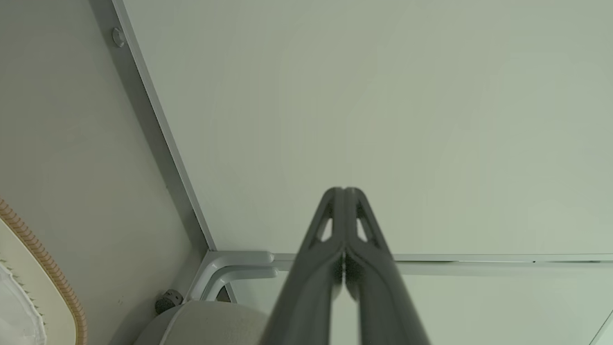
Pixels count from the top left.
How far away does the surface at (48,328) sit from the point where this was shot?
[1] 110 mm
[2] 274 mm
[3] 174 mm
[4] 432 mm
[4]

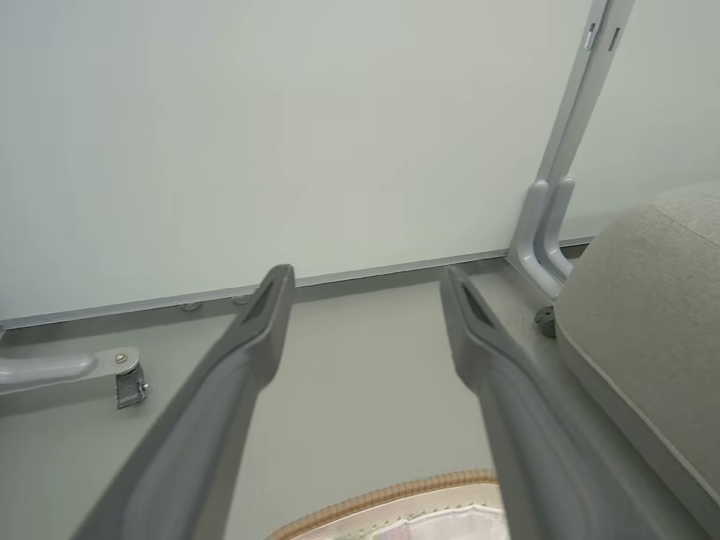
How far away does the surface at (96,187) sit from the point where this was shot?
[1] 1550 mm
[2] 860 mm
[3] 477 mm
[3]

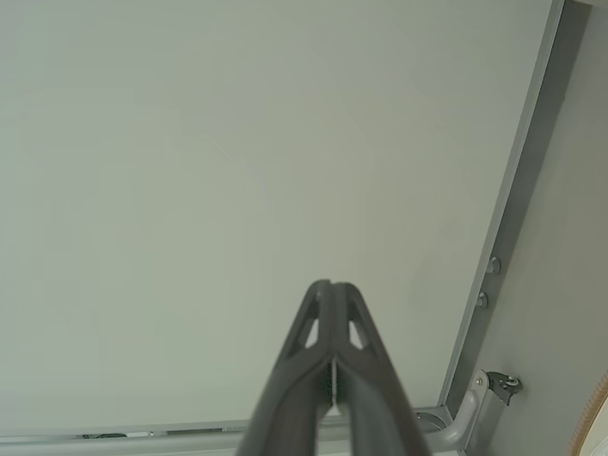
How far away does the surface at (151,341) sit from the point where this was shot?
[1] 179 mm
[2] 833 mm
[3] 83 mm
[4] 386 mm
[2]

